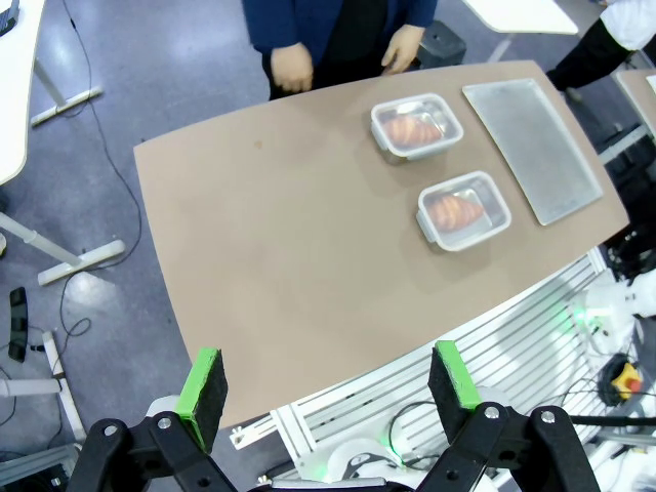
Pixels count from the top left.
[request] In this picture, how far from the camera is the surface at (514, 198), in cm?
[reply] 79.5 centimetres
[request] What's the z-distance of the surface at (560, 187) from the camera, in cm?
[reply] 82.8 centimetres
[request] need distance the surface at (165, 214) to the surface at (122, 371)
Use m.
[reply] 1.070 metres
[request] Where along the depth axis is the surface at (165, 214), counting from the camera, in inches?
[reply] 26.6 inches
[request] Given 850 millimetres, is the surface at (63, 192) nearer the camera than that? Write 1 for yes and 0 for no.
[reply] 0
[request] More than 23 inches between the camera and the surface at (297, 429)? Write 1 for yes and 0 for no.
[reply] 1
